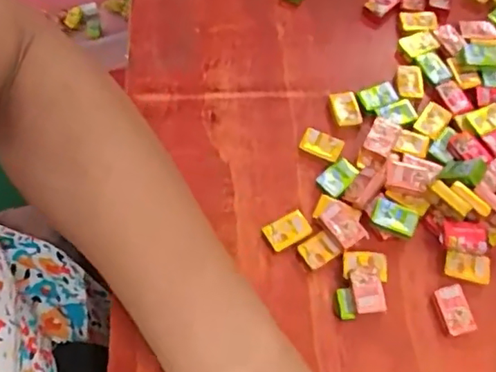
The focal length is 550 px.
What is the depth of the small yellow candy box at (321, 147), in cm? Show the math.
Edges: (302, 137), (341, 153)
Physical size ~ 2.7 cm
Size in the image = sqrt((341 - 302)**2 + (153 - 137)**2) = 42 px
Depth = focal length * physical size / size in the image = 550 * 2.7 / 42 = 35.4 cm
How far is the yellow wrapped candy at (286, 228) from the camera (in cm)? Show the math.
Edges: (267, 242), (307, 220)
Physical size ~ 2.7 cm
Size in the image = sqrt((307 - 267)**2 + (242 - 220)**2) = 46 px
Depth = focal length * physical size / size in the image = 550 * 2.7 / 46 = 32.3 cm
